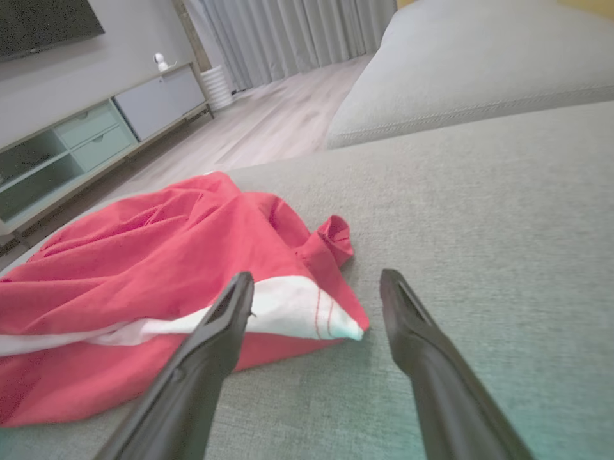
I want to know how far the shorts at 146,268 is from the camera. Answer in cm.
approx. 20.3 cm

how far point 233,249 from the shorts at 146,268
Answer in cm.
approx. 6.1 cm

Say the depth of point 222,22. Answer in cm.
approx. 354.2 cm

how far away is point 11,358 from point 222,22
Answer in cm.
approx. 413.4 cm

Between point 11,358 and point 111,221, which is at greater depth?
point 111,221

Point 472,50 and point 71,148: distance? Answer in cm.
approx. 211.1 cm

